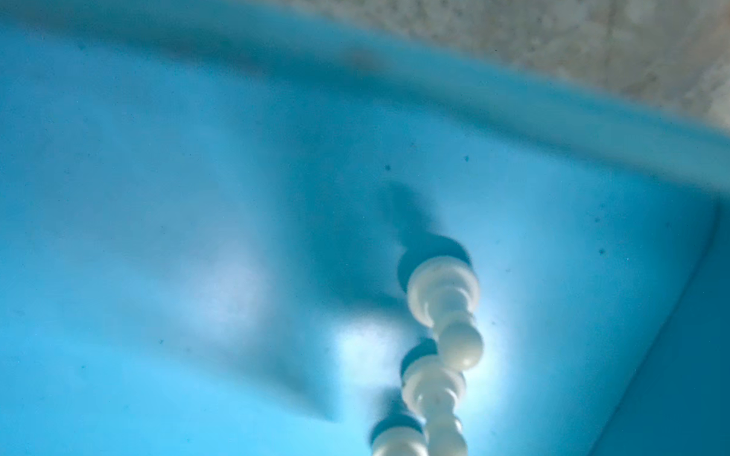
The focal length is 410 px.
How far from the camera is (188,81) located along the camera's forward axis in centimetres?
7.5

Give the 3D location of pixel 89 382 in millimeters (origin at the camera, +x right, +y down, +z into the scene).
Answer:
(-65, 35, 98)

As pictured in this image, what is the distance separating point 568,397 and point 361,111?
8.6 centimetres

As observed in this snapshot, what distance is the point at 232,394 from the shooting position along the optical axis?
0.100m

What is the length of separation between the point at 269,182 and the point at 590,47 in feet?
0.212

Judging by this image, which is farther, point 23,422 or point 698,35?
point 23,422

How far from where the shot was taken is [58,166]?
0.080 meters

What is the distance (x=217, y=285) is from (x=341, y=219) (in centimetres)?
3.0

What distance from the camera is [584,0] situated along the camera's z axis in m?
0.074

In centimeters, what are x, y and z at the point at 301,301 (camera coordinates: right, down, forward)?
(-1.4, 1.6, 9.1)

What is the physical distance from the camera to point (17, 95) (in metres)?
0.075

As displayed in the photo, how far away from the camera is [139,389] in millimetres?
99

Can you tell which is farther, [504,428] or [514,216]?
[504,428]

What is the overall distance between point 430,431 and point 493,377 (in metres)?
0.026

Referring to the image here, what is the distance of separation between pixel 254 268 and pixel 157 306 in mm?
24

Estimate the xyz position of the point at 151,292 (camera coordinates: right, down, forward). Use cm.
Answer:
(-4.6, 1.4, 9.0)

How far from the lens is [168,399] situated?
0.329 feet

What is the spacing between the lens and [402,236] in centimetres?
8.6

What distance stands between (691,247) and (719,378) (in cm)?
2.6

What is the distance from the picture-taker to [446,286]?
81 millimetres
